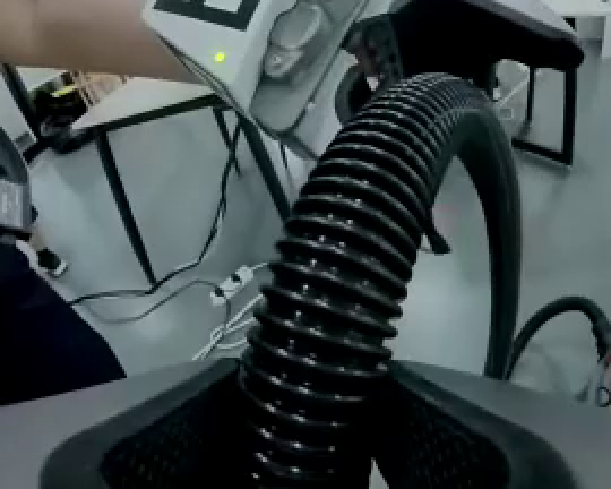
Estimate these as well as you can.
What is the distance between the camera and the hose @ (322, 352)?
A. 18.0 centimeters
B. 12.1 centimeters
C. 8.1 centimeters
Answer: C
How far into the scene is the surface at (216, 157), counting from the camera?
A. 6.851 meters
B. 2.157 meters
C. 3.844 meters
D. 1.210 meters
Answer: B
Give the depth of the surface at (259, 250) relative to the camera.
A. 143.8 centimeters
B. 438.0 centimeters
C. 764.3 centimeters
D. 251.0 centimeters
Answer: A
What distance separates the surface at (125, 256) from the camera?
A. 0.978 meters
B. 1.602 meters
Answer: B
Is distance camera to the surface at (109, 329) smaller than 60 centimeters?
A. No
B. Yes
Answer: A
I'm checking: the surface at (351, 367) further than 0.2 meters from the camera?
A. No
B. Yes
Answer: A
